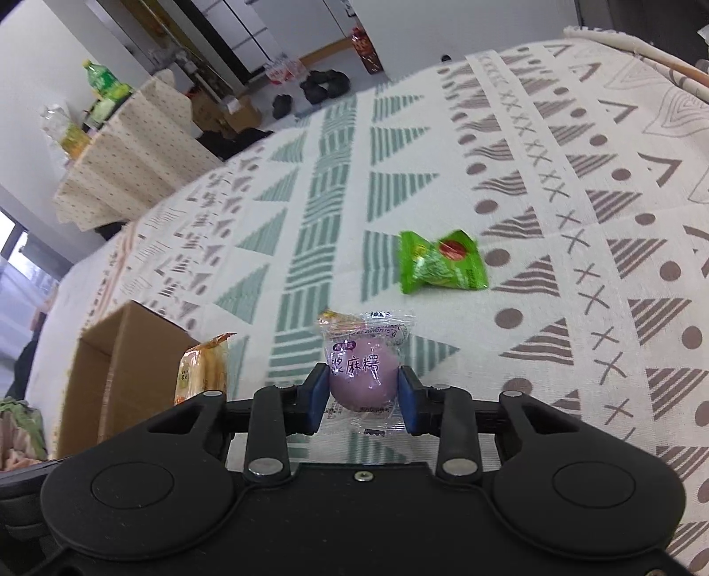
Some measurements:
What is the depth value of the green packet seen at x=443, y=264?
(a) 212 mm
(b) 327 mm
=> a
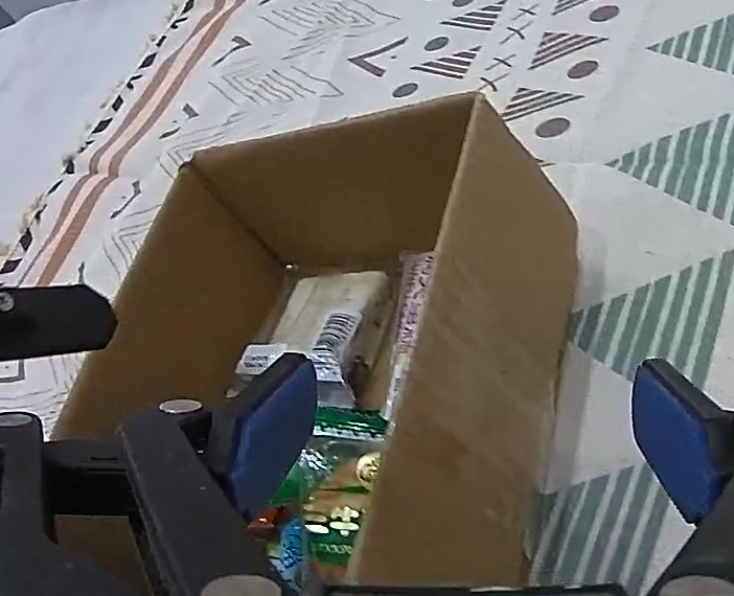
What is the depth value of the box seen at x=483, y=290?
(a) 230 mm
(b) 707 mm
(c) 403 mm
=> a
